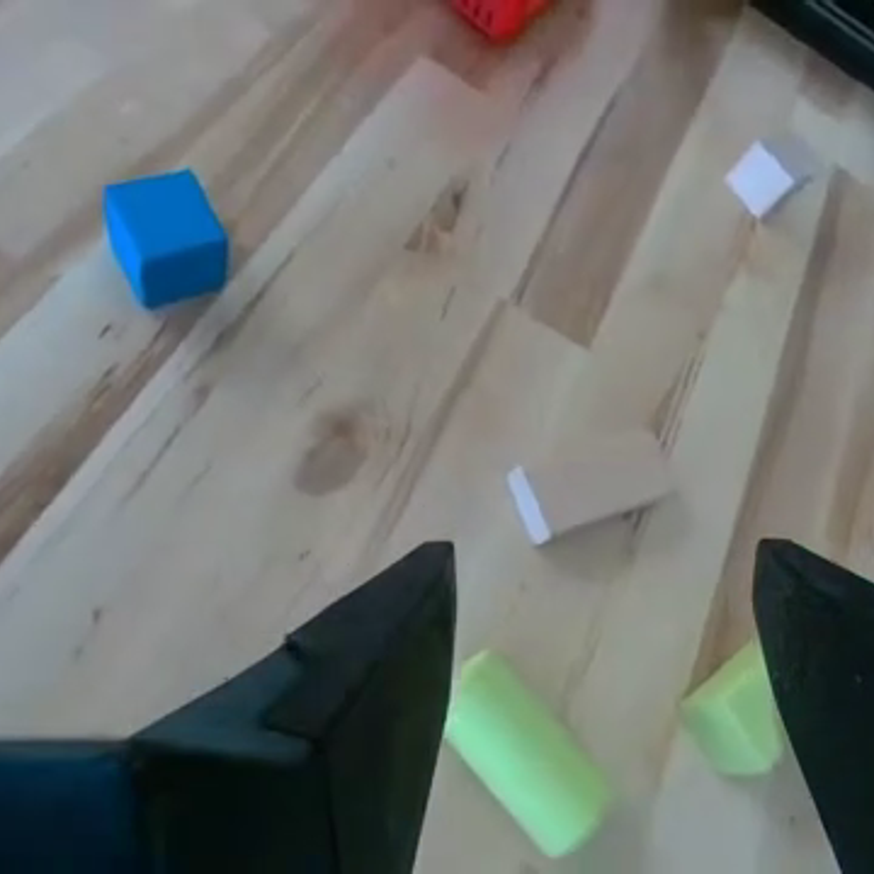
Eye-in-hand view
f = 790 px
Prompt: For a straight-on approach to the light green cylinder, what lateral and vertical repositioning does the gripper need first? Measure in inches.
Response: left: 0.7 inches; down: 4.6 inches

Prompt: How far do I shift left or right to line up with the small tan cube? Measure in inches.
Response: right: 3.9 inches

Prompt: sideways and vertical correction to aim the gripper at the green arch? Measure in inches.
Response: right: 2.1 inches; down: 4.8 inches

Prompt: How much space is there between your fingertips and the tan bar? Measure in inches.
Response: 7.4 inches

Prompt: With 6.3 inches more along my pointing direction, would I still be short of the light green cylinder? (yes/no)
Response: no

